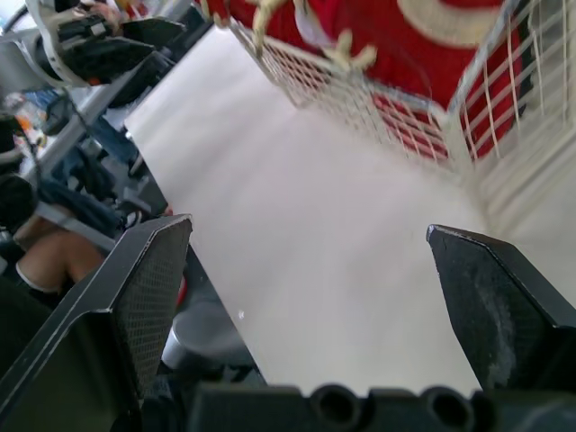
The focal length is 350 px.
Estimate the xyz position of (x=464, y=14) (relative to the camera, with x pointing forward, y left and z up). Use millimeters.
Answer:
(119, -60, 69)

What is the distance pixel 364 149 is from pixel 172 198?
248 millimetres

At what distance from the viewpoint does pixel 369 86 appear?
150 millimetres

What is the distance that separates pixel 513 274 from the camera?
0.067 metres

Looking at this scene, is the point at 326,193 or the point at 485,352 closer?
the point at 485,352

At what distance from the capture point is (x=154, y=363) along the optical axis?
0.239 ft

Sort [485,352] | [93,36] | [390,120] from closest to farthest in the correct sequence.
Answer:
[485,352], [390,120], [93,36]

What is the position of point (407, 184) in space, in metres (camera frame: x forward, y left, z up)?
(0.229, -0.077, 0.022)

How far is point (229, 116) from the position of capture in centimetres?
43.3

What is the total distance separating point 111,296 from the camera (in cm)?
5.9

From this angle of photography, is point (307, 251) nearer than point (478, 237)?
No

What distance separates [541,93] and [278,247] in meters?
0.192

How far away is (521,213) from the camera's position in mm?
176

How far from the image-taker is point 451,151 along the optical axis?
0.149 meters

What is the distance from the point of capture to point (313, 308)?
228 millimetres

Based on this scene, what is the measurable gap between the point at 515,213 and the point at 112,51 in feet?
1.185

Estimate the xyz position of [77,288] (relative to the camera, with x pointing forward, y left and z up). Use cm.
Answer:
(6.3, 3.8, -1.3)

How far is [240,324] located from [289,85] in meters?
0.234

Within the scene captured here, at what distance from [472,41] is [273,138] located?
244mm

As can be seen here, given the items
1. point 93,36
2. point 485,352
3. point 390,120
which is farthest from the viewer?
point 93,36

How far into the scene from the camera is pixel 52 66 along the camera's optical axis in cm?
33.9

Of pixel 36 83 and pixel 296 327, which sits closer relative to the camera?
pixel 296 327

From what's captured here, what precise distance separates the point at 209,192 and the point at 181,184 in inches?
2.64
